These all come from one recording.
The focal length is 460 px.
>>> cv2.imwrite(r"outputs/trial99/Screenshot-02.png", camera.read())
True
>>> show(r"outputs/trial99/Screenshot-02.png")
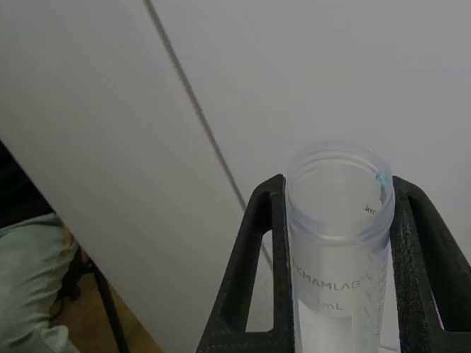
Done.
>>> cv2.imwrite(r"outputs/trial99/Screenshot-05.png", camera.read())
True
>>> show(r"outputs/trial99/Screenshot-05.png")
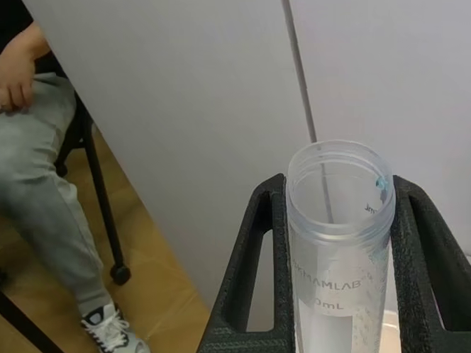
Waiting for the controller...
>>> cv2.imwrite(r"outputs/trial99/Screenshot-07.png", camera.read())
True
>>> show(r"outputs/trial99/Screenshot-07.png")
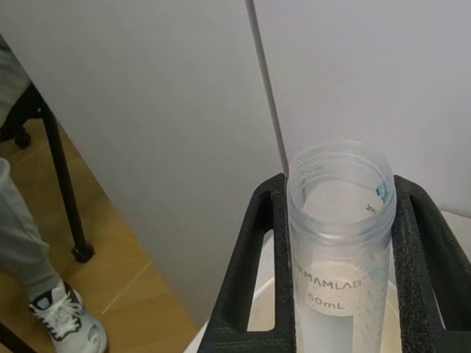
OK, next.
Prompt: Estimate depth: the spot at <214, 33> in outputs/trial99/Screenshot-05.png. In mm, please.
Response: About 416 mm

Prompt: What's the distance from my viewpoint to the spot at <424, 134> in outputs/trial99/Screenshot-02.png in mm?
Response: About 269 mm

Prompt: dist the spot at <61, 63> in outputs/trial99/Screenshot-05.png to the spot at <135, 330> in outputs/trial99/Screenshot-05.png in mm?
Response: About 926 mm

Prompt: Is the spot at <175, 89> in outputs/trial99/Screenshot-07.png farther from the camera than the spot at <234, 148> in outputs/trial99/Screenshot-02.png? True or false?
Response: True

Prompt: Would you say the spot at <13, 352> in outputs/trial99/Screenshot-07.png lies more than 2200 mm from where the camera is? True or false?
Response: False

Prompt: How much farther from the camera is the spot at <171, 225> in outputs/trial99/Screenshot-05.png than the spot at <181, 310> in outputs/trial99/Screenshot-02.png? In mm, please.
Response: 169 mm

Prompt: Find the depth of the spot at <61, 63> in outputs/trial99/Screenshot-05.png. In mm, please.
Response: About 677 mm

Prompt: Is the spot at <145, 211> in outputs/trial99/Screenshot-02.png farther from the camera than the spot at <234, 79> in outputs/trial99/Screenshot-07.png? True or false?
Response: True

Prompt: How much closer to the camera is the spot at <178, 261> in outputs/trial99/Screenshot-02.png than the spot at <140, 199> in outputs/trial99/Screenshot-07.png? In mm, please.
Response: 176 mm

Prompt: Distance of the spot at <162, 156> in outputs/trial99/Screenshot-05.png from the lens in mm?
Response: About 684 mm

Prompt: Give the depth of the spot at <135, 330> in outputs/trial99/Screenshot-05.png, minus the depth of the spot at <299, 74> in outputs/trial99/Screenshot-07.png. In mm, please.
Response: 1025 mm

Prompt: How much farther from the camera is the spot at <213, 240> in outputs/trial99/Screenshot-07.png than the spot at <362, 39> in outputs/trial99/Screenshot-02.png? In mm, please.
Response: 442 mm

